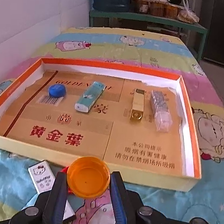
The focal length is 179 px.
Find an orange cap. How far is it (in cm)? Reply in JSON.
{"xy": [89, 177], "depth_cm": 12.2}
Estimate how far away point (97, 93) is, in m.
0.291
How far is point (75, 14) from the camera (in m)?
0.801
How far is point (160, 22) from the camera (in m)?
0.946
